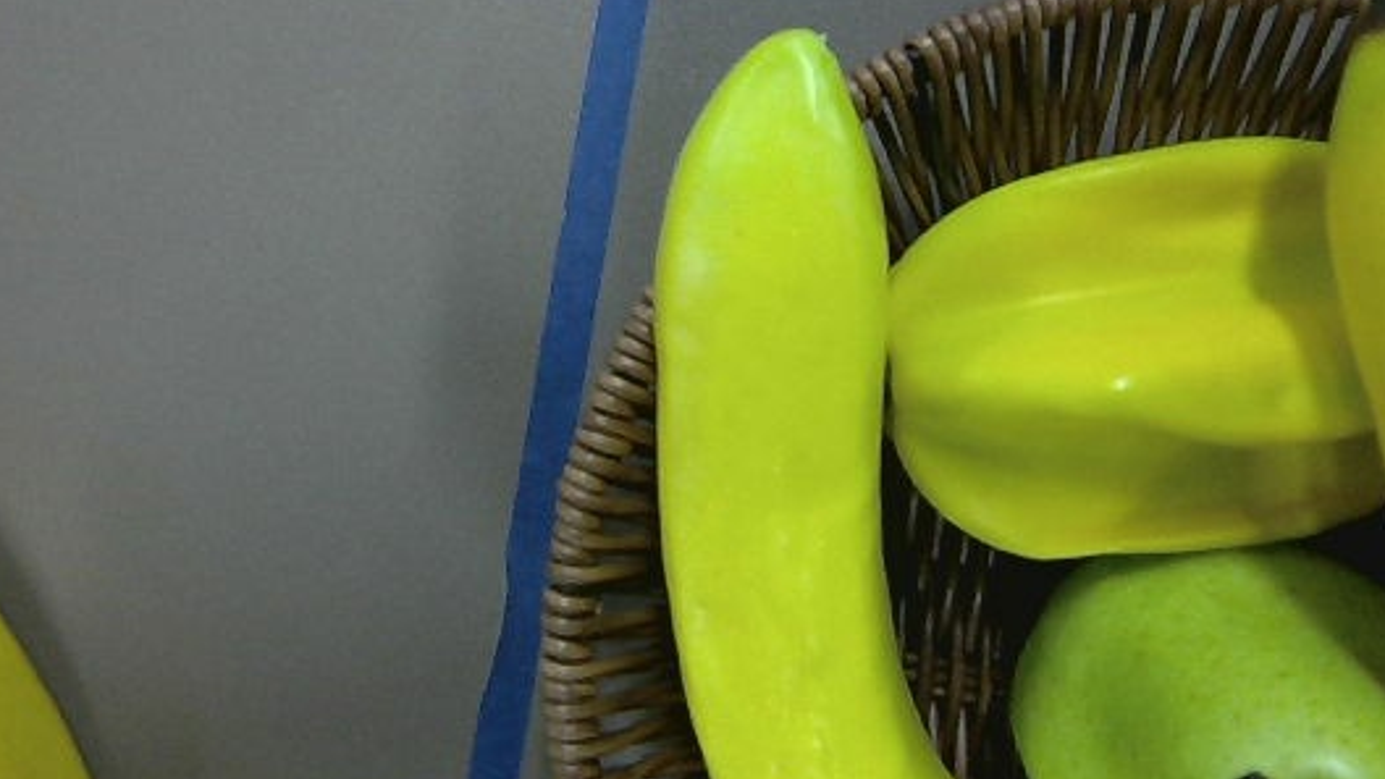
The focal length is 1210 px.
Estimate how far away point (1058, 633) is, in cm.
18.9
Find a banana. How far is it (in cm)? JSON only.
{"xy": [764, 491], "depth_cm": 18.0}
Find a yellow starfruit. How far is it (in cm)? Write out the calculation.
Pixel: (1118, 352)
Endpoints: (1087, 164), (1156, 551)
Size in pixels = √((1156 − 1087)² + (551 − 164)²) = 393 px
Real size ≈ 6.0 cm
Depth = focal length × real size / size in pixels = 1210 × 6.0 / 393 = 18.5 cm
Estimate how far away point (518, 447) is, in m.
0.249
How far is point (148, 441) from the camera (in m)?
0.250
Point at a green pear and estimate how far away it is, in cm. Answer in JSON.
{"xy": [1236, 714], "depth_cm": 16.4}
